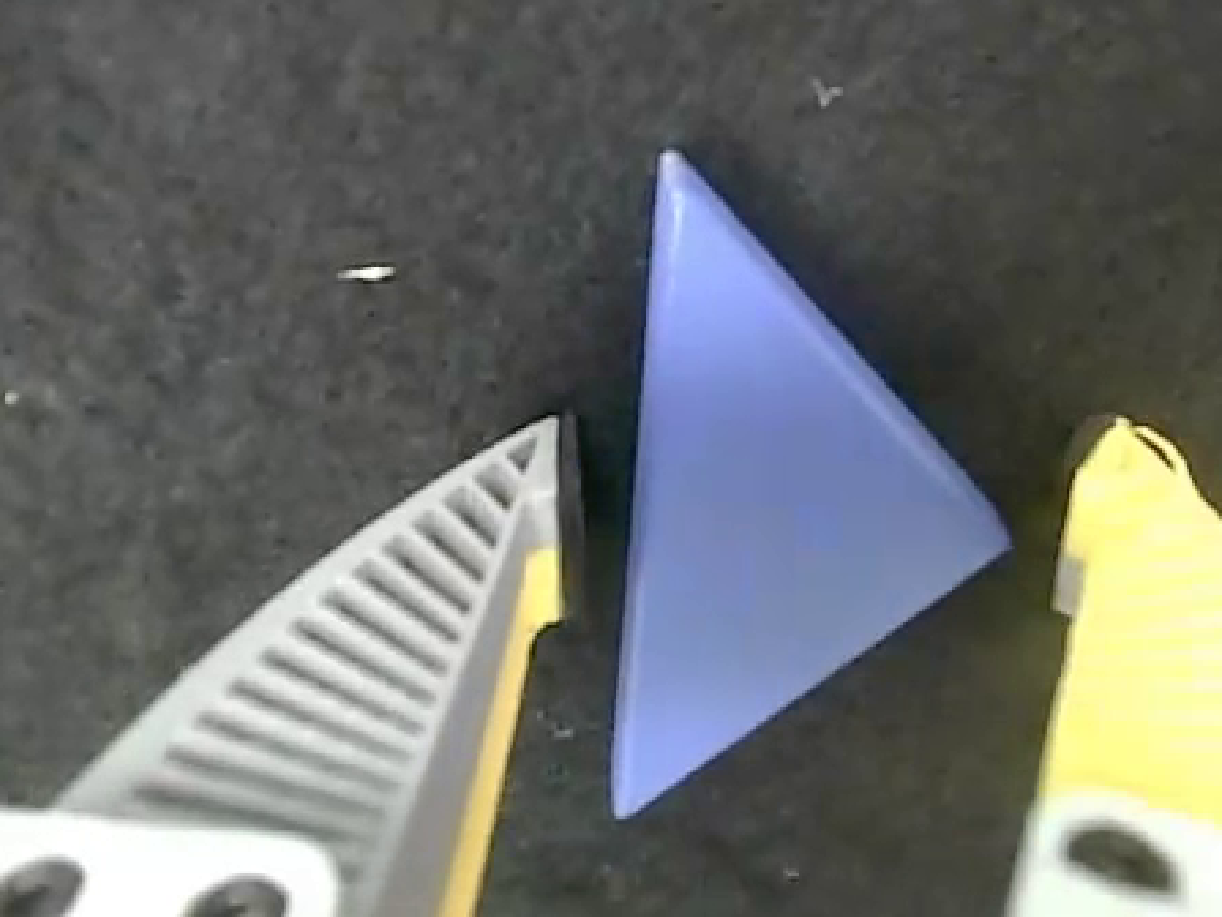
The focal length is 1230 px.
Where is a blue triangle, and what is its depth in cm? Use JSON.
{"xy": [806, 517], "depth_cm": 10.9}
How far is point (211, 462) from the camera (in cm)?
11.3
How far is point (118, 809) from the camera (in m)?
0.08
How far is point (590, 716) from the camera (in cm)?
12.5
